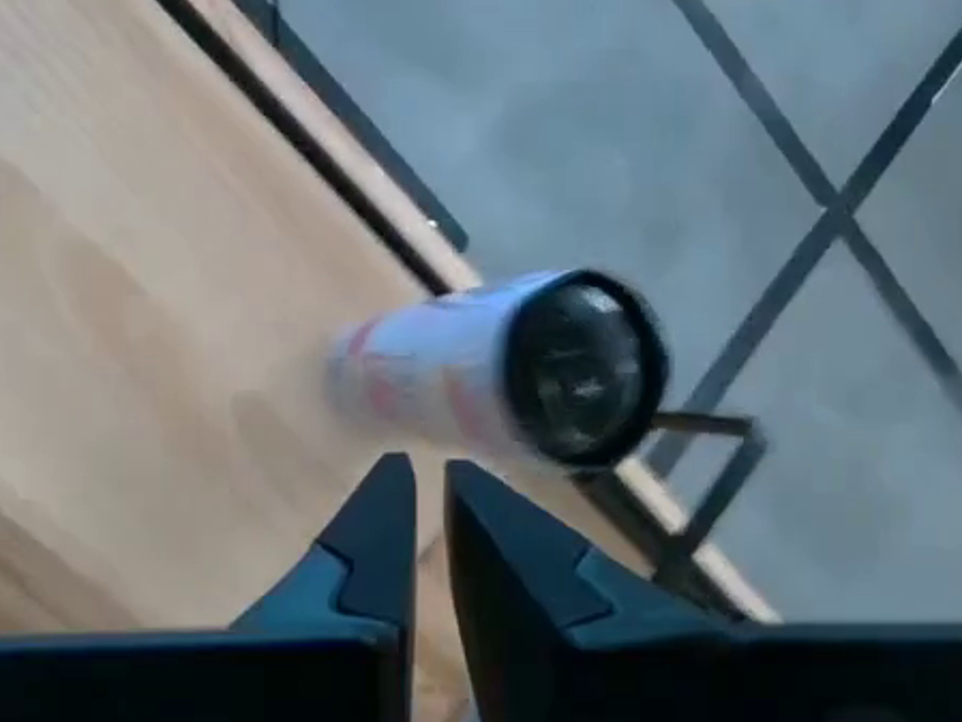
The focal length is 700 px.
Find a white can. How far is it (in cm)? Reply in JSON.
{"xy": [421, 367], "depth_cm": 23.3}
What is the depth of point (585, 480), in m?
0.40
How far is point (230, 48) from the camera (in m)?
0.33
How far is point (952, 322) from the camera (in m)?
1.90
